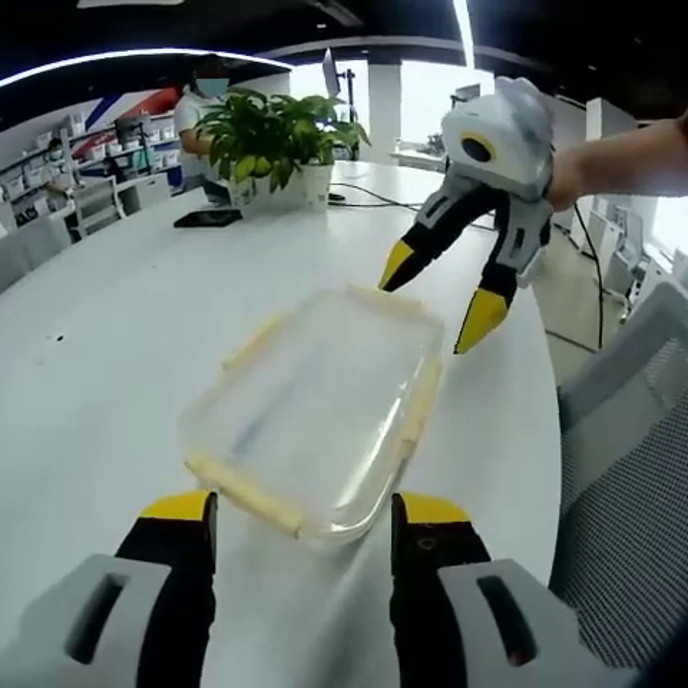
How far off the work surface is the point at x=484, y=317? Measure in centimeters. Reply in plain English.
Relative to the work surface, the height of the point at x=484, y=317 is 9.1 cm.
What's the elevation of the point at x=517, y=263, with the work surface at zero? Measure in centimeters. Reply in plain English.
Relative to the work surface, the height of the point at x=517, y=263 is 12.5 cm.
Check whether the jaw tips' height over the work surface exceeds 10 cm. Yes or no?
no
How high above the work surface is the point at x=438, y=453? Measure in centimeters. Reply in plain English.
Measured up from the work surface, the point at x=438, y=453 is at 0.0 cm.
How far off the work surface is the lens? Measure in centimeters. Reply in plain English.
The camera is 19.2 cm above the work surface.
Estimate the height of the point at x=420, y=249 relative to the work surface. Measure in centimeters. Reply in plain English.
Relative to the work surface, the height of the point at x=420, y=249 is 10.6 cm.
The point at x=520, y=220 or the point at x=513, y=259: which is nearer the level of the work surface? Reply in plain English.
Of the point at x=520, y=220 and the point at x=513, y=259, the point at x=513, y=259 is lower.
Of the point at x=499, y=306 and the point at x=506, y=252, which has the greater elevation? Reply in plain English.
Of the point at x=499, y=306 and the point at x=506, y=252, the point at x=506, y=252 is higher.
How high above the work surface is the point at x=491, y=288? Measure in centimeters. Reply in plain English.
The point at x=491, y=288 is 10.6 cm above the work surface.
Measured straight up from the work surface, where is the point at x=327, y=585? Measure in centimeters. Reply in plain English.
The point at x=327, y=585 is 0.0 cm above the work surface.
